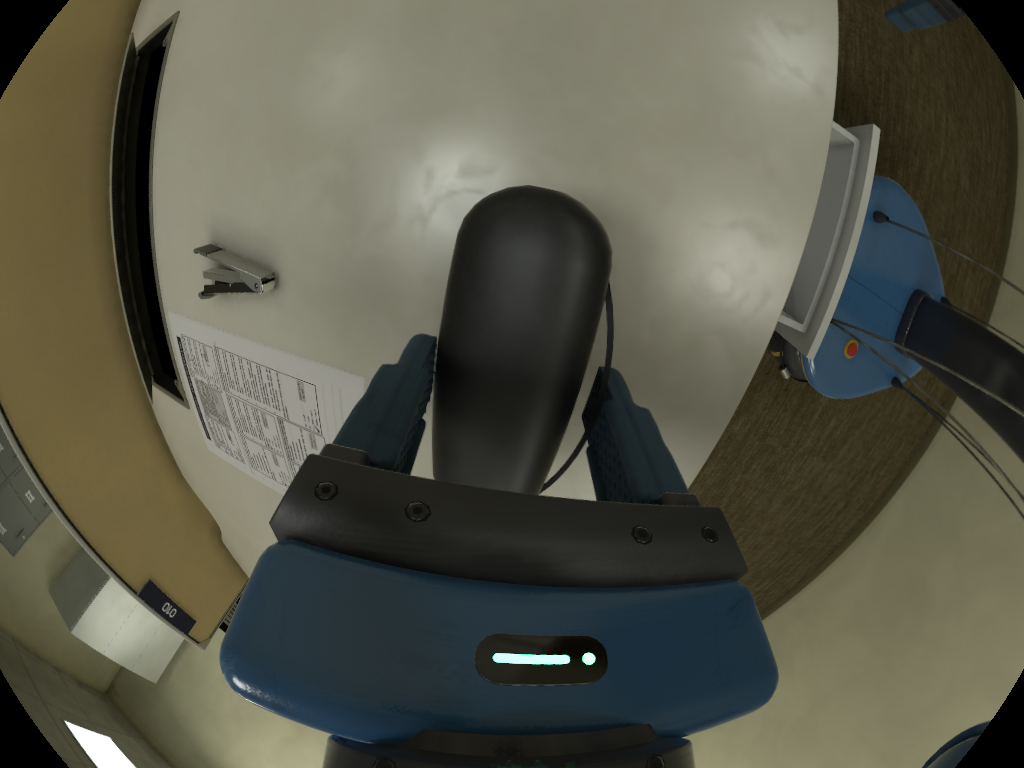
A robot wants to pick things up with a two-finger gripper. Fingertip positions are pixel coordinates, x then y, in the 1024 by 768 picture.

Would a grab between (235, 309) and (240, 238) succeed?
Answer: Yes

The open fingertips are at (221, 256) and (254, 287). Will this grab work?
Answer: No

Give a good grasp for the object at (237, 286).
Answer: [[236, 304], [238, 244]]

